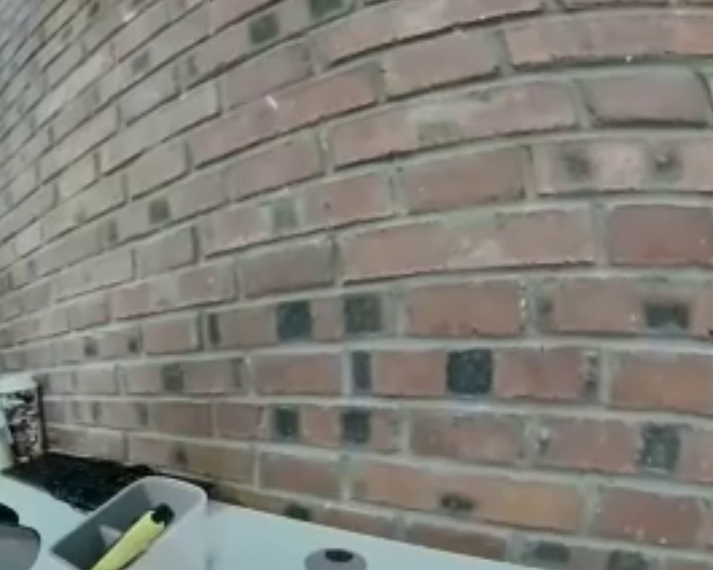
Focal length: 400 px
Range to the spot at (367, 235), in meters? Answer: 0.439 m.
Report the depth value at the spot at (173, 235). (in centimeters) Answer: 51.6 cm.
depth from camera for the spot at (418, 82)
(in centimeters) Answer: 43.1 cm.
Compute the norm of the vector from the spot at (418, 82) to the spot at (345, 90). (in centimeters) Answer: 7.3 cm.
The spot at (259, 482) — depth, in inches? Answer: 17.8 in.
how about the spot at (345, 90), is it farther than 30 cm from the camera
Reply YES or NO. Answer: YES.
